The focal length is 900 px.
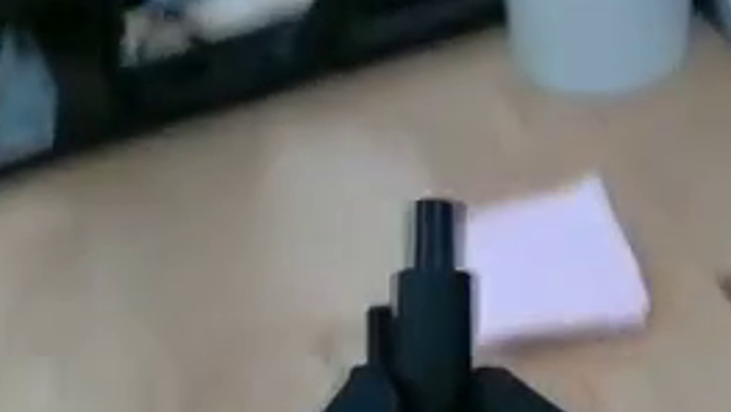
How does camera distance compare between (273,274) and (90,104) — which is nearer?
(273,274)

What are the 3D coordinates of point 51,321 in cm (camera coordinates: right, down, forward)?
(-16.0, 5.9, 45.4)

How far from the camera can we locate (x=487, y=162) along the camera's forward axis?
472 mm

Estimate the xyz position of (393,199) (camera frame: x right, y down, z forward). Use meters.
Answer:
(0.014, -0.003, 0.467)

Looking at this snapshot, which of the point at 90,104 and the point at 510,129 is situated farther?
the point at 90,104

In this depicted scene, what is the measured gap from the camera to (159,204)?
1.671 ft

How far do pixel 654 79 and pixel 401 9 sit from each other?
171 millimetres

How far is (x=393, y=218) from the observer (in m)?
0.455

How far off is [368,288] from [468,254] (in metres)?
0.050

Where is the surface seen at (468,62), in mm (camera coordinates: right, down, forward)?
(62, -86, 550)

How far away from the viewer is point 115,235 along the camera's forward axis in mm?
498

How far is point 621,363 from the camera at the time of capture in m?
0.356

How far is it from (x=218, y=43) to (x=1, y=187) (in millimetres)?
166

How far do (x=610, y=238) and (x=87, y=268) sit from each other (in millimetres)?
271

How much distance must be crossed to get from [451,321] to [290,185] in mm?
395

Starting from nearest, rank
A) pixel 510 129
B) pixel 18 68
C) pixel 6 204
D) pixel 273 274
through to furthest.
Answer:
pixel 273 274 < pixel 510 129 < pixel 6 204 < pixel 18 68

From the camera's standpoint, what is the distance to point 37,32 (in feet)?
1.729

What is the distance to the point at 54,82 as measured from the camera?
0.549 metres

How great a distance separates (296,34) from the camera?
566 mm

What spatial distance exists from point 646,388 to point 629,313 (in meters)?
0.032

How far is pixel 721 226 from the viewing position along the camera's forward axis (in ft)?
1.311

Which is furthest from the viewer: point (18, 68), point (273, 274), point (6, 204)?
point (18, 68)
